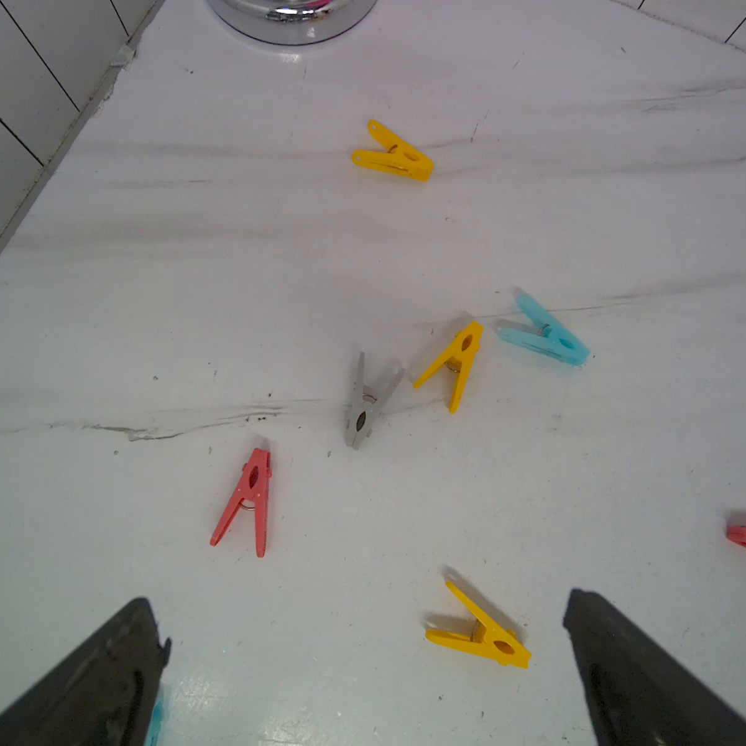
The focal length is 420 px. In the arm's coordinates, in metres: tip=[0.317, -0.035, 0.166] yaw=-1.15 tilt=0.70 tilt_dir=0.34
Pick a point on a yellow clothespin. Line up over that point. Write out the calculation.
Yellow clothespin: pixel (401, 161)
Where the gripper would land: (331, 530)
Error right in the picture ≈ 0.047 m
Error up in the picture ≈ 0.225 m
Picture right, in the arm's axes = (cos(yaw), sin(yaw)) = (cos(-1.15), sin(-1.15)) = (0.408, -0.913)
Picture up, in the arm's axes = (-sin(yaw), cos(yaw)) = (0.913, 0.408)
Move = error right × picture right + error up × picture up = 0.047 × (0.408, -0.913) + 0.225 × (0.913, 0.408) = (0.225, 0.049) m
Goal = tip + move = (0.317, -0.035) + (0.225, 0.049) = (0.542, 0.014) m
Length of the move = √(0.225² + 0.049²) = 0.230 m
Lined up before moving (within 0.02 m)? 0.230 ≥ 0.02, so no
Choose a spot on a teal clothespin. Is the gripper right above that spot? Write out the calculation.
Teal clothespin: pixel (554, 343)
Where the gripper would land: (331, 530)
Error right in the picture ≈ 0.140 m
Error up in the picture ≈ 0.104 m
Picture right, in the arm's axes = (cos(yaw), sin(yaw)) = (cos(-1.15), sin(-1.15)) = (0.408, -0.913)
Picture up, in the arm's axes = (-sin(yaw), cos(yaw)) = (0.913, 0.408)
Move = error right × picture right + error up × picture up = 0.140 × (0.408, -0.913) + 0.104 × (0.913, 0.408) = (0.152, -0.085) m
Goal = tip + move = (0.317, -0.035) + (0.152, -0.085) = (0.469, -0.120) m
Length of the move = √(0.152² + (-0.085)²) = 0.174 m
Lined up (within 0.02 m)? 0.174 ≥ 0.02, so no
